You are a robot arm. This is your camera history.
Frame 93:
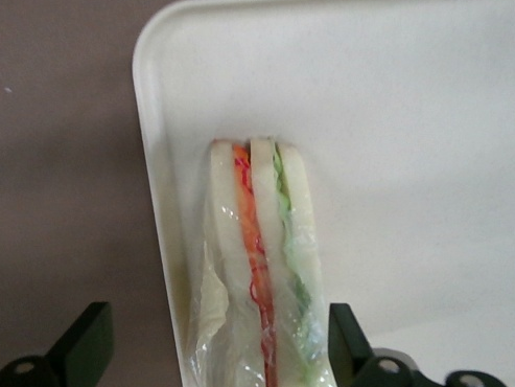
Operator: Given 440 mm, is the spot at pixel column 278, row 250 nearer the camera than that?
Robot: Yes.
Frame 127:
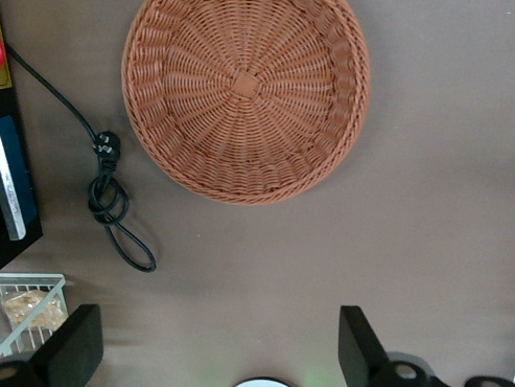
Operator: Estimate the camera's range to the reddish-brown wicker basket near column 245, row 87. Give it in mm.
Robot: The camera is 507 mm from the reddish-brown wicker basket near column 245, row 87.
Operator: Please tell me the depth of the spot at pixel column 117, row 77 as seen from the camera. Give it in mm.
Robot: Maybe 535 mm.
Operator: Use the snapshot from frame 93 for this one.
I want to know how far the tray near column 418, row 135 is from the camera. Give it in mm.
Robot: About 223 mm from the camera.
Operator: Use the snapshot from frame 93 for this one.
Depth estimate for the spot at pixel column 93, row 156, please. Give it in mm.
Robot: I'd say 224 mm.
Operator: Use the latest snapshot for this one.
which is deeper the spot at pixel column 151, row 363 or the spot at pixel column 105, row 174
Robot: The spot at pixel column 151, row 363 is more distant.
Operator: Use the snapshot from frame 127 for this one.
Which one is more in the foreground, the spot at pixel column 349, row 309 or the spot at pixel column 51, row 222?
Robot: That's the spot at pixel column 349, row 309.
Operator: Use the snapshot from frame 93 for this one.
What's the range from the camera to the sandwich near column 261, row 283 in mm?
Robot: Estimated at 180 mm.
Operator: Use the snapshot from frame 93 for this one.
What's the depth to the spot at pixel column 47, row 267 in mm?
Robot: Maybe 244 mm.
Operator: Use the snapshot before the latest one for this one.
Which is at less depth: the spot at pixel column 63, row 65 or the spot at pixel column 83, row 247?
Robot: The spot at pixel column 63, row 65 is in front.
